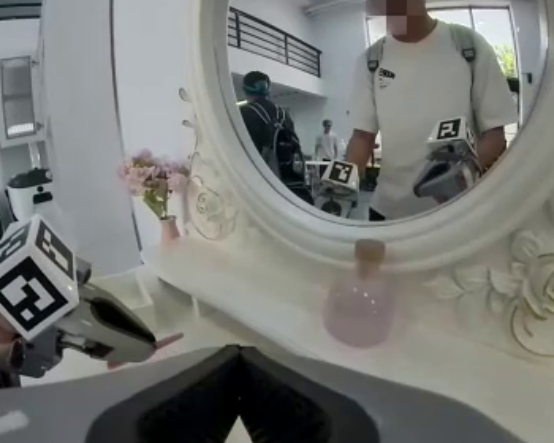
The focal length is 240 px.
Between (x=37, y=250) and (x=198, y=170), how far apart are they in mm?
347

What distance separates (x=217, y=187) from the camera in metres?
0.428

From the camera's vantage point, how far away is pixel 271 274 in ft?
1.256

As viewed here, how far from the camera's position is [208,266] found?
1.348ft

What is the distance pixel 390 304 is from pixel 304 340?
99mm

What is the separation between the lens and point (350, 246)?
0.940 ft

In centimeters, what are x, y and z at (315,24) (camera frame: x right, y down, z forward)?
(90.6, -401.0, 421.2)

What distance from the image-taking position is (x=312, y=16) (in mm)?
4183

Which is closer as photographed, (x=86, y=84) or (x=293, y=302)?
(x=293, y=302)

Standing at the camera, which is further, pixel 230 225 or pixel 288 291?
pixel 230 225

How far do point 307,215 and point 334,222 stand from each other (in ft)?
0.127

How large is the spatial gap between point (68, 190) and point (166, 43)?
607 mm

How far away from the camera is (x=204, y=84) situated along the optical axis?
14.26 inches

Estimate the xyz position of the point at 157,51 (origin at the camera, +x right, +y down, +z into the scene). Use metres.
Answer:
(-0.266, -0.407, 0.457)

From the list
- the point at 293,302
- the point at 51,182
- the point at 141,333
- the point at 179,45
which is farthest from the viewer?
the point at 51,182

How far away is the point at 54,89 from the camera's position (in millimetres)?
539

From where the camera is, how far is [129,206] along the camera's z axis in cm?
84.6

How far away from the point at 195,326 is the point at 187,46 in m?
0.510

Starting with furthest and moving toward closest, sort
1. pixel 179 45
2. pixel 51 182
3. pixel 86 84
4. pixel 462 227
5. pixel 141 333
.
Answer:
1. pixel 51 182
2. pixel 86 84
3. pixel 179 45
4. pixel 141 333
5. pixel 462 227

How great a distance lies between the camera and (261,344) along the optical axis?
1.144ft

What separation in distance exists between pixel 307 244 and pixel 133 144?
2.283 feet

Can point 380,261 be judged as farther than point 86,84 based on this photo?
No

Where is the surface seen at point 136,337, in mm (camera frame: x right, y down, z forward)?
(-156, 133, 225)
